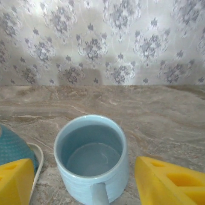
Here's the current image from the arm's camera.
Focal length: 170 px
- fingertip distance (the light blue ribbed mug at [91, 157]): 18.9 cm
